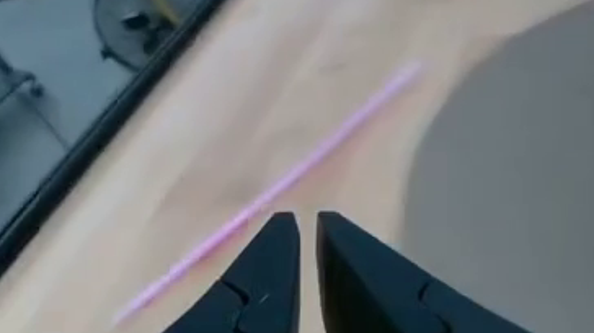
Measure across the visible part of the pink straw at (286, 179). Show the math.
Physical size ~ 28.5 cm
Opposite edges: (117, 324), (420, 65)
Size in pixels = sqrt((420 - 117)**2 + (324 - 65)**2) = 399 px
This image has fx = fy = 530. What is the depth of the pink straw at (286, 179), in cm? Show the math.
Distance = focal length * physical size / size in pixels = 530 * 28.5 / 399 = 37.9 cm
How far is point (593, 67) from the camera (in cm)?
33.0
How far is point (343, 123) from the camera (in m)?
0.393
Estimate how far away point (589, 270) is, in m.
0.245
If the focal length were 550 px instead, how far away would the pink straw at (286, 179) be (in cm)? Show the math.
Distance = focal length * physical size / size in pixels = 550 * 28.5 / 399 = 39.3 cm
